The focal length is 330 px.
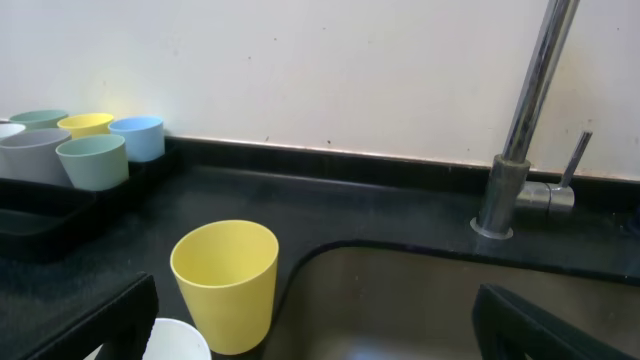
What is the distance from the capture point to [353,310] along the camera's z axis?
0.36 meters

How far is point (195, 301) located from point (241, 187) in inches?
10.93

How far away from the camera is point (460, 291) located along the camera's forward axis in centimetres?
37.0

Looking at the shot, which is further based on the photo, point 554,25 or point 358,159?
point 358,159

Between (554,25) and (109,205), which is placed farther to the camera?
(109,205)

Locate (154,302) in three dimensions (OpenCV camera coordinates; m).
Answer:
(-0.048, 0.035, 0.096)

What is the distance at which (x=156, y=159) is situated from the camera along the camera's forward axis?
0.48 metres

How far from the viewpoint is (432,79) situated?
0.43 m

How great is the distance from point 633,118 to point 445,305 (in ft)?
1.10

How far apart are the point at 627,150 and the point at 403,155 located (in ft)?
0.93

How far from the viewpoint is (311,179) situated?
0.51 metres

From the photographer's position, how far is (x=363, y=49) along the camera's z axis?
0.43 meters

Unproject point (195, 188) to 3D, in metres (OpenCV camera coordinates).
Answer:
(-0.181, 0.008, 0.483)

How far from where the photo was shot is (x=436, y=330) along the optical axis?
1.097 feet

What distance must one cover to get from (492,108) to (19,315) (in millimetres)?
553

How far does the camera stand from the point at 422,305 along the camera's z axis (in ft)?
1.20

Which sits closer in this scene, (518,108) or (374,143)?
(518,108)
